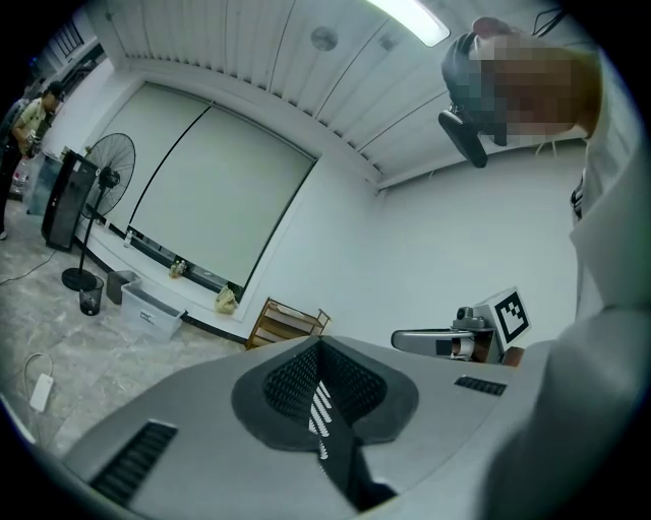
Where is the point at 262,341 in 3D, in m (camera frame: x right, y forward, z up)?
(-0.715, 1.638, -0.989)

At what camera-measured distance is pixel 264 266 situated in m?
1.63

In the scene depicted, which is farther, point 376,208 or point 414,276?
point 376,208

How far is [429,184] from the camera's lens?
1450 millimetres

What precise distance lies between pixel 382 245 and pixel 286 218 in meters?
1.15

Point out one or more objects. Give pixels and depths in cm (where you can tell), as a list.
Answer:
- wooden rack (284, 324): 171.1 cm
- clear bin (150, 309)
- standing fan (107, 174)

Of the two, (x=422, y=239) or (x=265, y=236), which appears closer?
(x=422, y=239)

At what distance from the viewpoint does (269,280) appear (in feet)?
5.44

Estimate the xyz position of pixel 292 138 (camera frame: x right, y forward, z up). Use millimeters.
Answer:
(-398, 1681, 1567)

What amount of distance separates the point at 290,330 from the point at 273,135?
2.45m

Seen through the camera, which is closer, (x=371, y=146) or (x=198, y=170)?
(x=198, y=170)

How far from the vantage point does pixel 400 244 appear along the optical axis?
1.50 m

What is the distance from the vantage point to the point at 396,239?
1578mm

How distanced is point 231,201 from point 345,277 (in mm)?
1678

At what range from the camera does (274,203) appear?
173.9cm

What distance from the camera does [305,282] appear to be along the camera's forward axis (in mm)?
1816

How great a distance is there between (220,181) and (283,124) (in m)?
1.02

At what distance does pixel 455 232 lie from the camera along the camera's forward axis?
1.03m
